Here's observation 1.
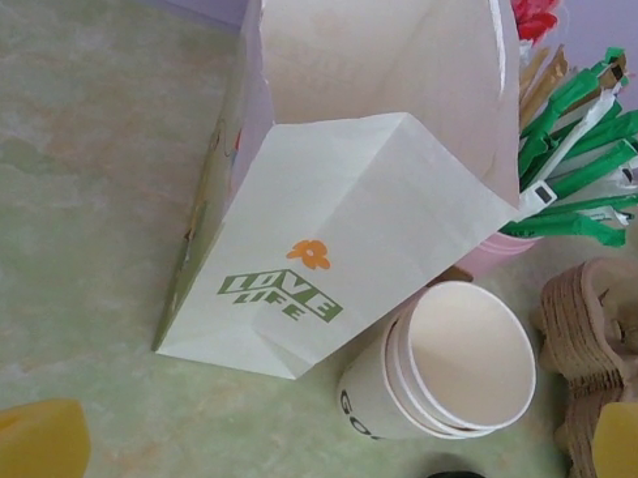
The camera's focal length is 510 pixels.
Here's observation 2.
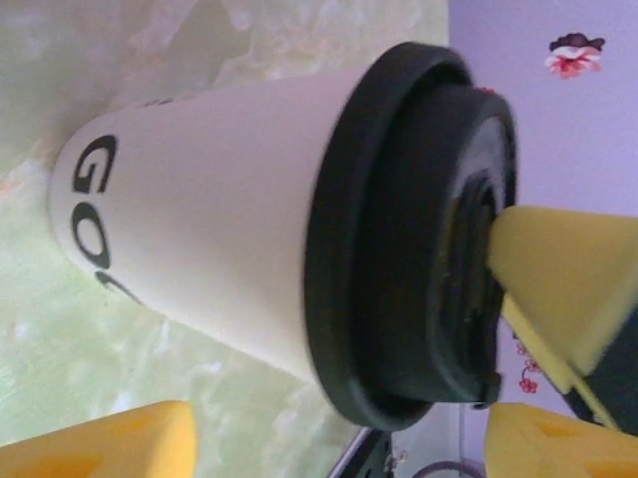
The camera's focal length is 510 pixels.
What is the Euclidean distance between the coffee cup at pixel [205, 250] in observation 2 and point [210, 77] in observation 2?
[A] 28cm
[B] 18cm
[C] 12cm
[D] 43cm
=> C
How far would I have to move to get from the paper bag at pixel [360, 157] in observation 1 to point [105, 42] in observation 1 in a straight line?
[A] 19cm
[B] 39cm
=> B
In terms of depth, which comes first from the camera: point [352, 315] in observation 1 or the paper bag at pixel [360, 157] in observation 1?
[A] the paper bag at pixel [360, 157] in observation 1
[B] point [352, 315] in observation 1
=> A
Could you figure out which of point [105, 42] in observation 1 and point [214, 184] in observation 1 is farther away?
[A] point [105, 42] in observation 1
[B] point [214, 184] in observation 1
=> A
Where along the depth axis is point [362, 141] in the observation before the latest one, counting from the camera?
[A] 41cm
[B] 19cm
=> B
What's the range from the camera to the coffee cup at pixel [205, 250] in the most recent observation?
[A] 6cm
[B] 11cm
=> B
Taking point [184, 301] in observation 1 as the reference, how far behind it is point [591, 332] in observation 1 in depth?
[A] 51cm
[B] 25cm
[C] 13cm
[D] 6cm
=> C
